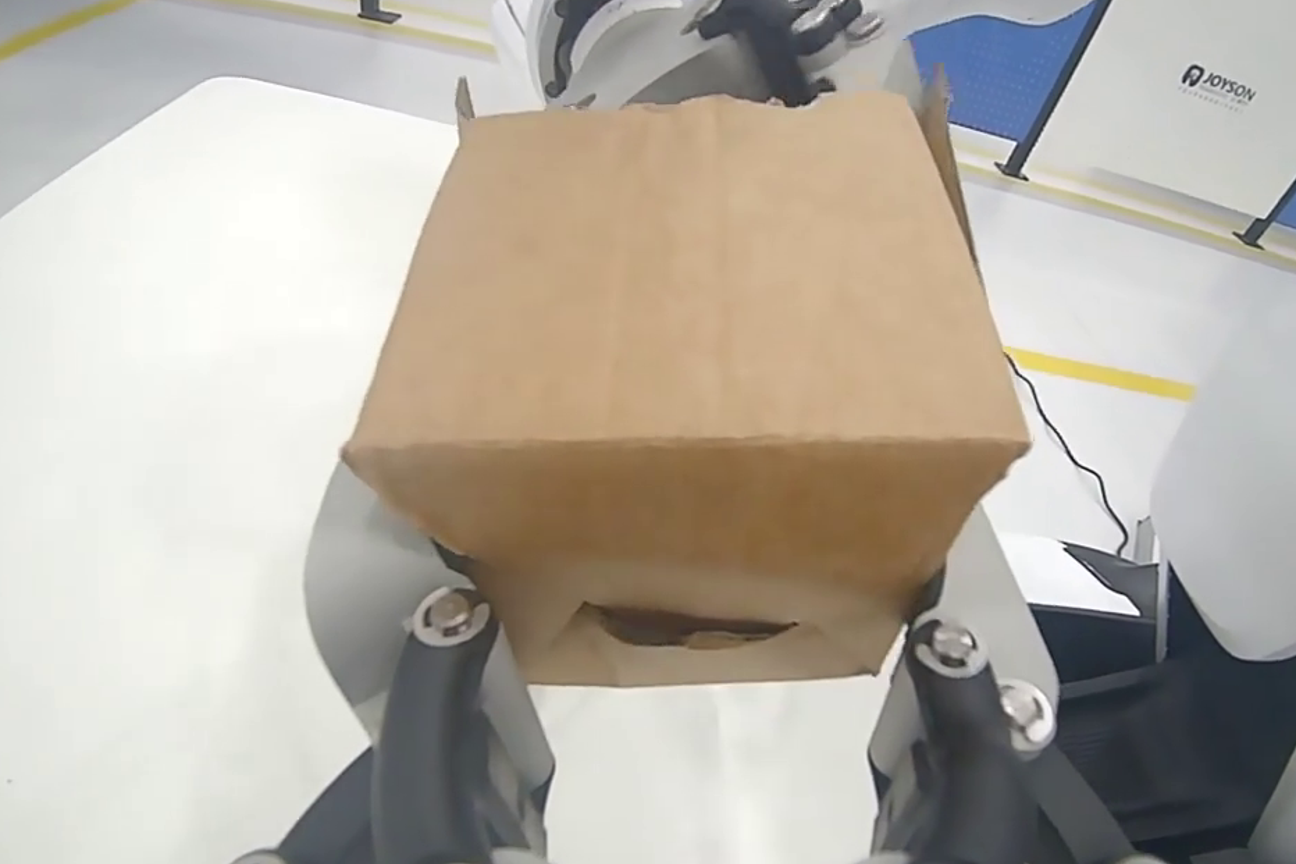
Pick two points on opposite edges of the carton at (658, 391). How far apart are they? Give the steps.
True span ~ 7.7 cm
Edges: (365, 403), (1009, 378)
Span in the image = sqrt((1009 - 365)**2 + (403 - 378)**2) = 644 px
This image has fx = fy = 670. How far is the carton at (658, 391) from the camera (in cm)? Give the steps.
Depth = focal length * true span / span in the image = 670 * 7.7 / 644 = 8.0 cm
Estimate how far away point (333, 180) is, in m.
0.516
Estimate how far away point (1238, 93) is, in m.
2.912
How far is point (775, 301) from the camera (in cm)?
8.5
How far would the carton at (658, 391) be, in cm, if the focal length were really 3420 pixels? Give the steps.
Depth = focal length * true span / span in the image = 3420 * 7.7 / 644 = 40.9 cm
